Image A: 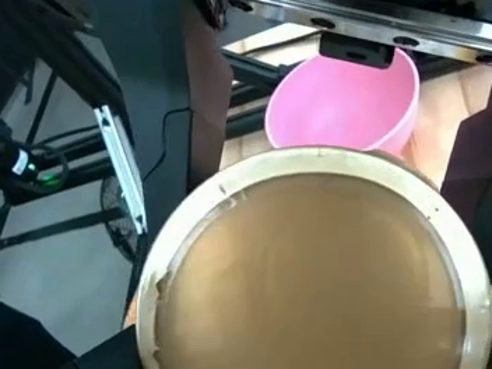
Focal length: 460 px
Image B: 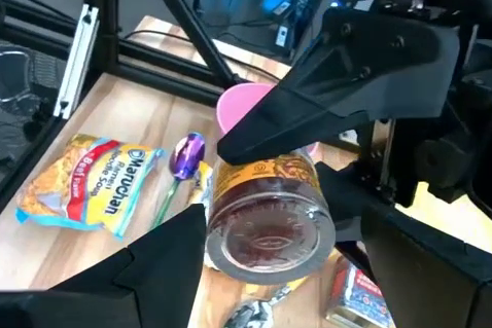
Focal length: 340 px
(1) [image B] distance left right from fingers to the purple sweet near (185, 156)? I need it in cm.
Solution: Left 11.0 cm.
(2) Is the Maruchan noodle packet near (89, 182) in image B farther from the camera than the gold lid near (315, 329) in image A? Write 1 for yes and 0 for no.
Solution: 1
